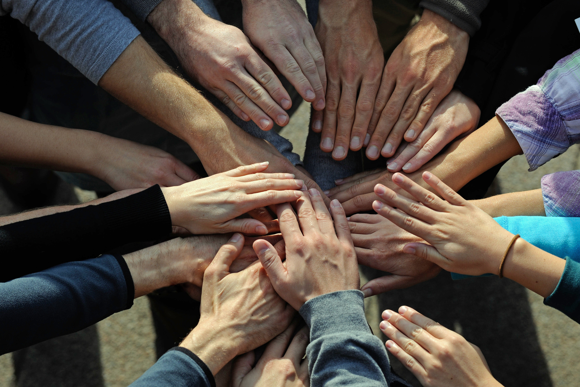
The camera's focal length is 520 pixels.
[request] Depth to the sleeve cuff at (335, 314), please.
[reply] 598 mm
